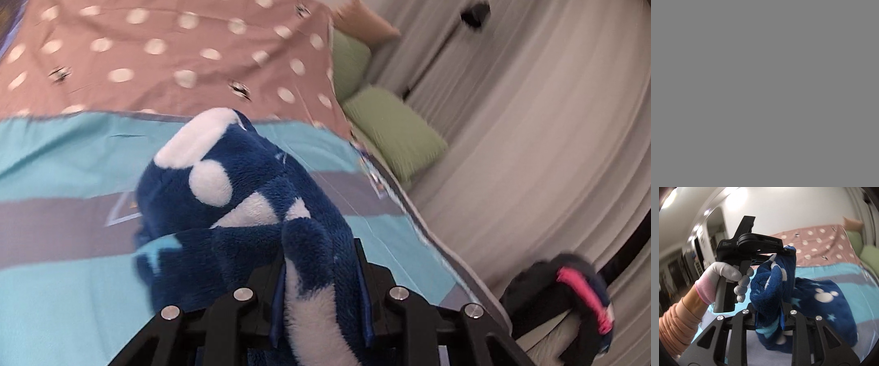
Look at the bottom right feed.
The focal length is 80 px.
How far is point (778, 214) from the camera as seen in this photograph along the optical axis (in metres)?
1.130

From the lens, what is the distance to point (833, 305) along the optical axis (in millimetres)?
190

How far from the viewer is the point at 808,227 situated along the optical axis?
101.0cm

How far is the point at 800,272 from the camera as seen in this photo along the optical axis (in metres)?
0.726

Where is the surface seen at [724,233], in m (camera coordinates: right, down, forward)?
(-2.108, -1.926, 3.256)

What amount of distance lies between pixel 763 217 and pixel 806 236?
32.45 inches

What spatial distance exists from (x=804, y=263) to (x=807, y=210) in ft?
3.020

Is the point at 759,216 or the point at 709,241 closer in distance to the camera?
the point at 759,216

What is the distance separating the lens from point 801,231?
1.052 m

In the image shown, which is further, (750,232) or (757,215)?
(757,215)

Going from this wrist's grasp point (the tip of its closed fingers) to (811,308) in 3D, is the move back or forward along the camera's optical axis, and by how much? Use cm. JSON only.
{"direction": "forward", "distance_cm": 8.4}

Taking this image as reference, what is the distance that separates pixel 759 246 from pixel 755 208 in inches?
64.47

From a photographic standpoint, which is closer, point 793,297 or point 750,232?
point 750,232

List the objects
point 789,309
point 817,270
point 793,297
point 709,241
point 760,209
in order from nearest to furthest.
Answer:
point 789,309, point 793,297, point 817,270, point 760,209, point 709,241

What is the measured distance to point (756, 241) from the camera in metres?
0.107

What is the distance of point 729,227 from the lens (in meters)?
1.648

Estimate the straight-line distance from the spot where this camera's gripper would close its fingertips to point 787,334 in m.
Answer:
0.115

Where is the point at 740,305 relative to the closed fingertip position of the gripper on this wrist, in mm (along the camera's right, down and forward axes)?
(-140, 118, 251)

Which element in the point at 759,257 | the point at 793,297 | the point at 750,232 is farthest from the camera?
the point at 793,297

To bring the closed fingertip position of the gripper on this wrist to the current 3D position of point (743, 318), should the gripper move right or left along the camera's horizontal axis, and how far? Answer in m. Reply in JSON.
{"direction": "left", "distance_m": 0.024}

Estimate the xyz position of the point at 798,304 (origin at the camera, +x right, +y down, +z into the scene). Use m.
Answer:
(0.089, 0.093, 0.241)

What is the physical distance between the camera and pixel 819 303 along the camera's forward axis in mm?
215

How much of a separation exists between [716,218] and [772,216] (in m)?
2.637

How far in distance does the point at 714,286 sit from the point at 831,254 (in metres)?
1.043

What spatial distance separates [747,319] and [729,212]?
226.7cm

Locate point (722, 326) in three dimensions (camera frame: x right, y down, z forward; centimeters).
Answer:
(-4.0, 4.4, 5.4)

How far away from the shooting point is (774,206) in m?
1.081
